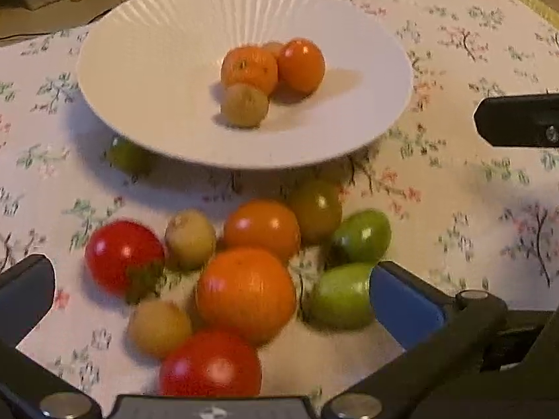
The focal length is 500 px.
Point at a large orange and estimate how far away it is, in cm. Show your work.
Location: (245, 295)
Edges: (202, 271), (295, 313)
Size in pixels = sqrt((295 - 202)^2 + (313 - 271)^2) = 102 px
True size ≈ 4.2 cm
Distance from the camera = focal length * true size / size in pixels = 500 * 4.2 / 102 = 20.6 cm
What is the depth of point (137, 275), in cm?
20.5
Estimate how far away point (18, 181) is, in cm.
27.0
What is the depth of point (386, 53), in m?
0.304
